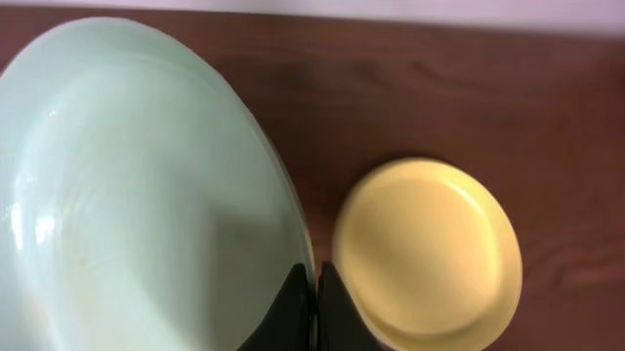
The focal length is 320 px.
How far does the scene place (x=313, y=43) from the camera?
0.39m

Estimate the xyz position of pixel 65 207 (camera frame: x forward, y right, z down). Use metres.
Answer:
(0.110, -0.085, 0.012)

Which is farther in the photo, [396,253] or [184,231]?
[396,253]

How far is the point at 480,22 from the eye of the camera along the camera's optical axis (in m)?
0.45

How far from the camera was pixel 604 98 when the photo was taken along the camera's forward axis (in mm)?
448

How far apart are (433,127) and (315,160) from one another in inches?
6.09

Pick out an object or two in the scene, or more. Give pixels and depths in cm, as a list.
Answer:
- pale yellow plate [429,254]: 32.4 cm

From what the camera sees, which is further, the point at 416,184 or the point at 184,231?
the point at 416,184

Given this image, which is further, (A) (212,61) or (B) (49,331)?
(A) (212,61)

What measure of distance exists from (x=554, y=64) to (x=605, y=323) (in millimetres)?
342

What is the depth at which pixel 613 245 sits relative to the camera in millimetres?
368

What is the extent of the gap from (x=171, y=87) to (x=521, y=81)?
1.605 ft

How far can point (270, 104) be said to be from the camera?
35.6 centimetres

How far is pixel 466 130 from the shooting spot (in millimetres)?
391

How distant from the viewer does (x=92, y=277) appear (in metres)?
0.11

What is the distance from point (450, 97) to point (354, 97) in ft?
0.42

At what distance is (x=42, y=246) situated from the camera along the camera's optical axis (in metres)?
0.11

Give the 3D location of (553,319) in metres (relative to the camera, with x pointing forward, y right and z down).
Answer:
(0.327, 0.254, 0.152)
